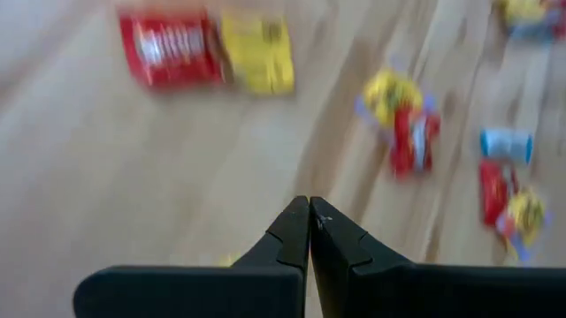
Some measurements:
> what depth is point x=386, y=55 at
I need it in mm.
approximately 343 mm
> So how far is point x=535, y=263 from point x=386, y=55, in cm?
approximately 33.0 cm
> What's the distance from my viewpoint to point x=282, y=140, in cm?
approximately 27.8 cm
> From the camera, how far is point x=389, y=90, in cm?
approximately 32.4 cm
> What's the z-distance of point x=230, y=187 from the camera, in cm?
approximately 25.4 cm
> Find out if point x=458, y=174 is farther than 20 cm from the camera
yes
